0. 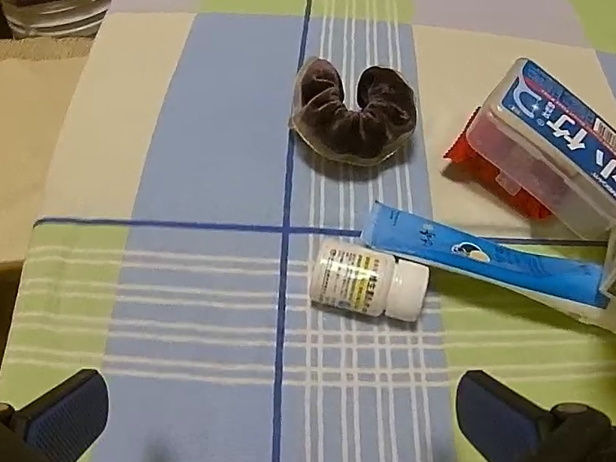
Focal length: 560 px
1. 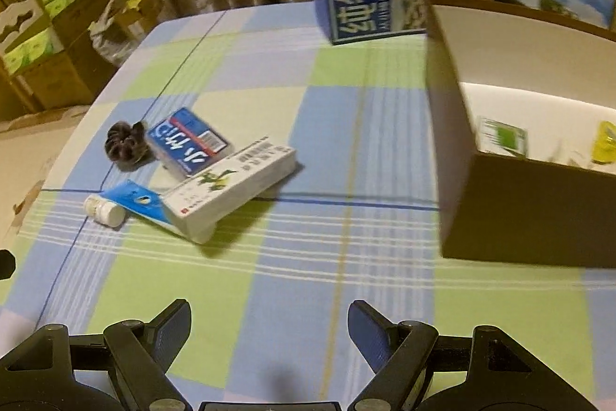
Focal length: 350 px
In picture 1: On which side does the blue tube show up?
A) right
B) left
B) left
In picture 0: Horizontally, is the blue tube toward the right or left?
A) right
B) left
A) right
